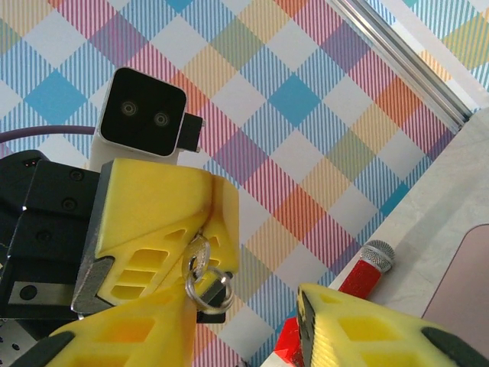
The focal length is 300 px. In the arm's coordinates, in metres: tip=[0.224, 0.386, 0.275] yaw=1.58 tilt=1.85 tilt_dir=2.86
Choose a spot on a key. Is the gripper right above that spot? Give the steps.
Key: at (200, 253)
Going straight down, the gripper lands at: (245, 297)
Offset right in the image ≈ 0.000 m
Offset up in the image ≈ 0.003 m
Image right, in the arm's axes = (cos(yaw), sin(yaw)) = (cos(1.58), sin(1.58)) = (-0.009, 1.000)
Image up, in the arm's axes = (-sin(yaw), cos(yaw)) = (-1.000, -0.009)
Move = offset right × image right + offset up × image up = 0.000 × (-0.009, 1.000) + 0.003 × (-1.000, -0.009) = (-0.003, 0.000) m
Goal = tip + move = (0.224, 0.386) + (-0.003, 0.000) = (0.221, 0.386) m
Length of the move = √((-0.003)² + 0.000²) = 0.003 m
Lined up (within 0.02 m)? 0.003 < 0.02, so yes
